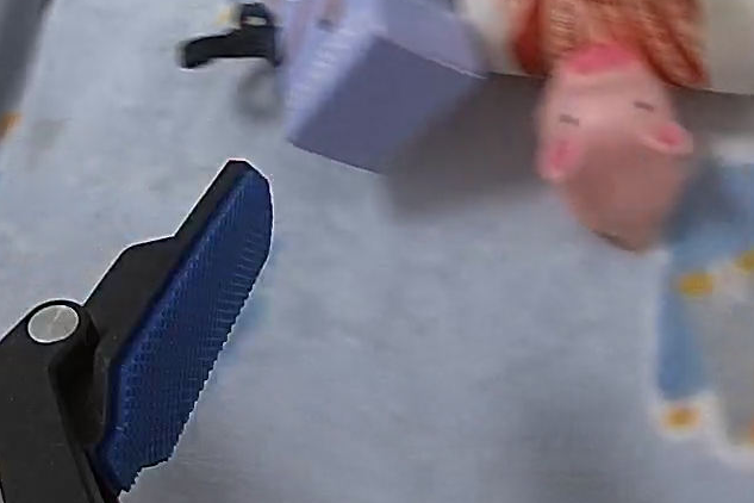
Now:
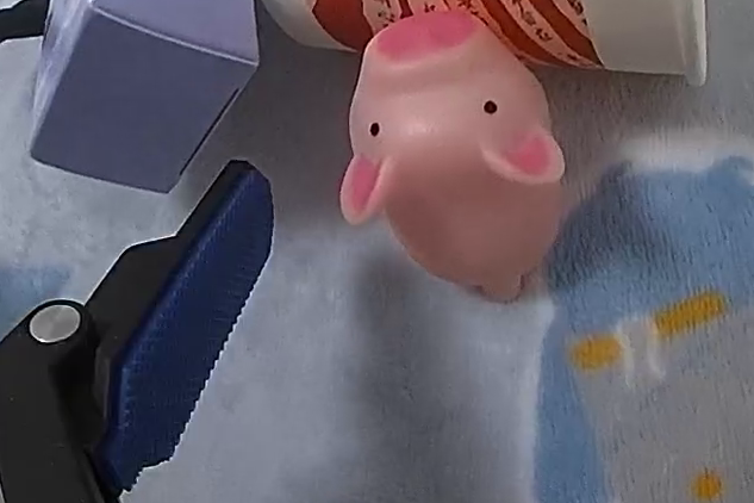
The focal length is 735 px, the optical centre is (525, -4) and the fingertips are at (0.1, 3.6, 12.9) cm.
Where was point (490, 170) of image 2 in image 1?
[645, 146]
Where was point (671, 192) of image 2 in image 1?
[749, 177]
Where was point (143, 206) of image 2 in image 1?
[351, 186]
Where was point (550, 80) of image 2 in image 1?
[677, 94]
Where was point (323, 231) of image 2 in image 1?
[498, 203]
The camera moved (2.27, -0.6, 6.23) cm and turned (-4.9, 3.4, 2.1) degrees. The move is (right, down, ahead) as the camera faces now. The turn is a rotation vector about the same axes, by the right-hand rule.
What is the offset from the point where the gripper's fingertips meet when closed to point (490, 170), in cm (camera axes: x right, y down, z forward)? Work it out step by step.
In image 1: (645, 146)
Lens distortion: small
With the camera's turn undone = (645, 146) rotated by (4.9, -3.4, -2.1) degrees = (603, 77)
Parallax in x = 603 - 490 = 113 px
Pixels from centre = 603 - 525 = 78 px
Depth = (focal length * move right - pixels from centre * move ahead) / parallax = (735 * 2.27 - 78 * 6.23) / 113 = (1668.45 - 485.94) / 113 = 1182.51 / 113 = 10.5 cm
Right of the camera = (x - centre x) * depth / focal length = (490 - 525) * 10.5 / 735 = -0.5 cm
Down from the camera = (y - centre y) * depth / focal length = (170 - (-4)) * 10.5 / 735 = 2.5 cm
Offset = (right, down, depth) - fingertips = (-0.5, 2.5, 10.5) - (0.1, 3.6, 12.9) = (-0.6, -1.1, -2.4) cm
Between the fingers? maybe
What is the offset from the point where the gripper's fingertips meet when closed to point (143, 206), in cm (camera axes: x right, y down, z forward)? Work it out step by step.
In image 1: (351, 186)
Lens distortion: too large to triangulate
Estimated depth ~ 14.4 cm
Right of the camera ~ -8.6 cm
Down from the camera ~ 4.7 cm
Offset = (right, down, depth) - fingertips = (-8.6, 4.7, 14.4) - (0.1, 3.6, 12.9) = (-8.7, 1.1, 1.5) cm
Between the fingers? no
